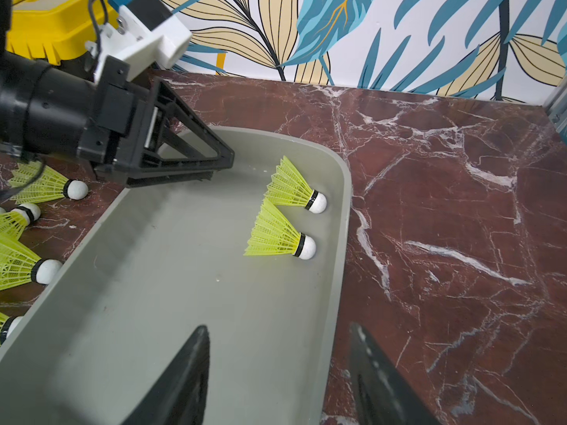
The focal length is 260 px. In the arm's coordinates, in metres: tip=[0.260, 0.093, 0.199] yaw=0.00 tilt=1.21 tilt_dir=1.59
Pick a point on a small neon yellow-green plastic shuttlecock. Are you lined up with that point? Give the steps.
Small neon yellow-green plastic shuttlecock: at (274, 236)
Where the gripper would land if lowered vertically: (286, 403)
Error right in the picture ≈ -0.011 m
Error up in the picture ≈ 0.133 m
Picture right, in the arm's axes = (cos(yaw), sin(yaw)) = (cos(0.00), sin(0.00)) = (1.000, 0.000)
Picture up, in the arm's axes = (-sin(yaw), cos(yaw)) = (0.000, 1.000)
Move = error right × picture right + error up × picture up = -0.011 × (1.000, 0.000) + 0.133 × (0.000, 1.000) = (-0.011, 0.133) m
Goal = tip + move = (0.260, 0.093) + (-0.011, 0.133) = (0.249, 0.226) m
Length of the move = √((-0.011)² + 0.133²) = 0.133 m
Lined up (within 0.02 m)? 0.133 ≥ 0.02, so no
